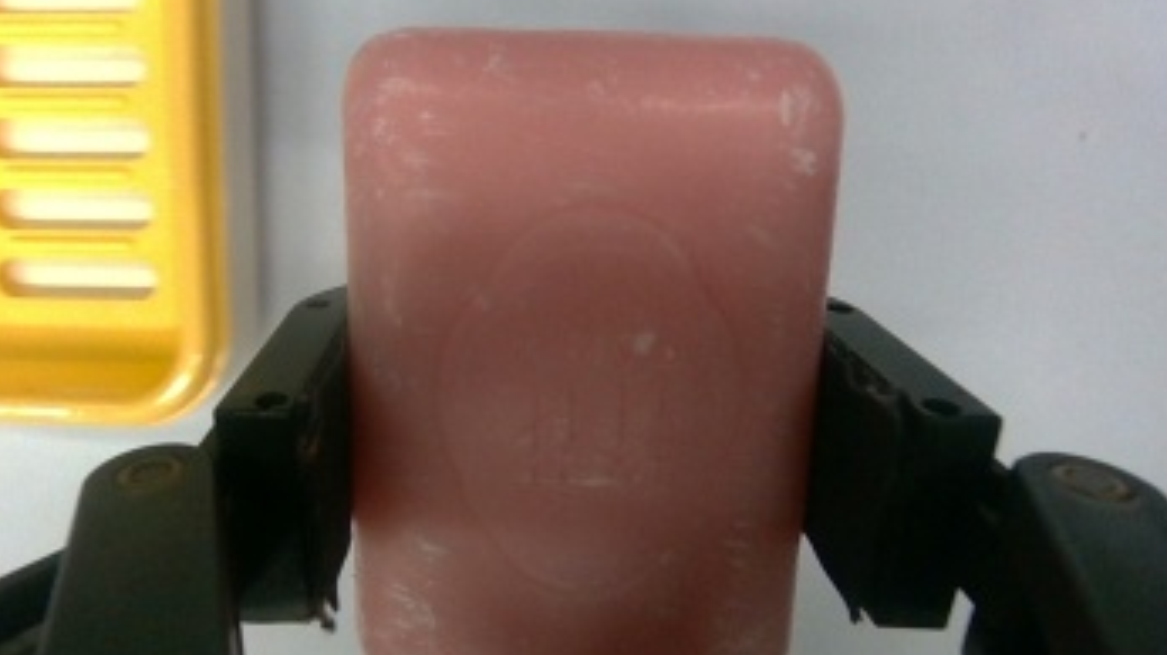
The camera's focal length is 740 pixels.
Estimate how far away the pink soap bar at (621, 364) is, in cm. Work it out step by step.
Physical span ≈ 4.5 cm
Edge pixels: (355, 364), (817, 364)
Span in the image = 817 − 355 = 462 px
Distance = focal length × physical span ÷ span in the image = 740 × 4.5 ÷ 462 = 7.2 cm
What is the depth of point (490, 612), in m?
0.074
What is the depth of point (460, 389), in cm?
6.9
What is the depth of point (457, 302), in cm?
6.7
